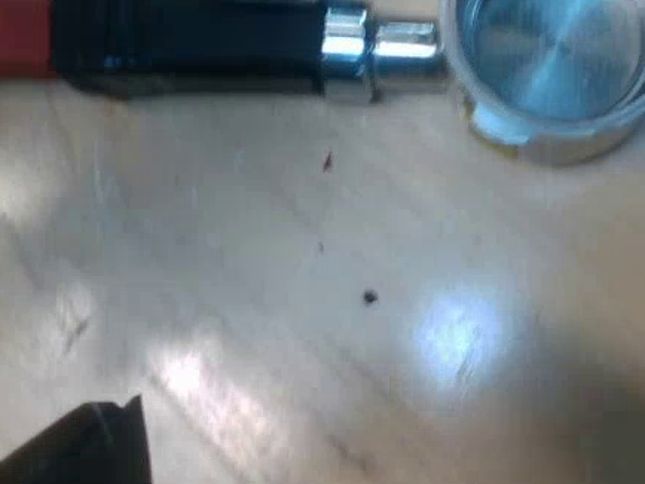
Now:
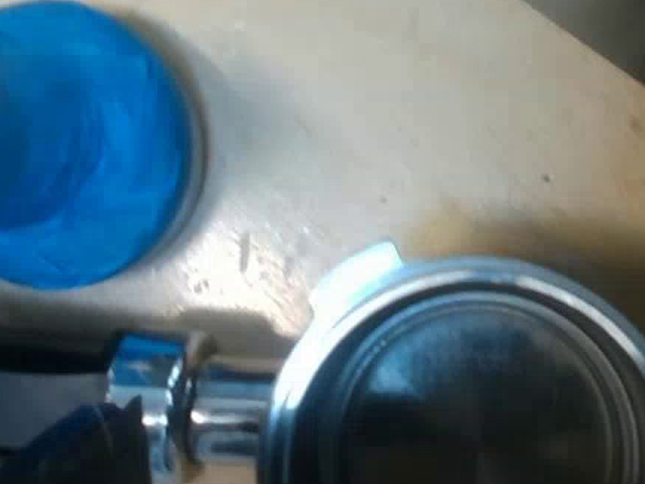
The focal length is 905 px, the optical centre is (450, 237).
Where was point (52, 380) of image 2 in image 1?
[288, 17]
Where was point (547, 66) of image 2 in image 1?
out of view
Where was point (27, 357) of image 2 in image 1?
[269, 7]
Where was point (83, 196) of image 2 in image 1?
out of view
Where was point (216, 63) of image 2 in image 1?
out of view
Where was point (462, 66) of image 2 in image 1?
out of view
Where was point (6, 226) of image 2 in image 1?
out of view
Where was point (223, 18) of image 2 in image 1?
out of view
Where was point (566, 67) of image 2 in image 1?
out of view
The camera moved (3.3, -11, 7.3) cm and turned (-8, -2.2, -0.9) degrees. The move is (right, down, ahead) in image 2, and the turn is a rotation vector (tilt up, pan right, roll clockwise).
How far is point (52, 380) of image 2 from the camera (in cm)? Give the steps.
Match in image 1: (288, 17)
Lens distortion: small
Without the rotation = (288, 17) rotated by (8, 2.2, 0.9) degrees = (322, -123)
Parallax in y = -123 - 380 = -503 px
Pixels from centre = -123 - 237 = -360 px
Depth = (focal length · move down - pixels from centre · move ahead) / parallax = (905 · (-11) - (-360) · 7.3) / (-503) = (-9955 - (-2628)) / (-503) = -7327 / (-503) = 14.6 cm
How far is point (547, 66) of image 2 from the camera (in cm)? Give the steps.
Match in image 1: out of view, so can't triangulate
Estimated depth ≈ 15.9 cm
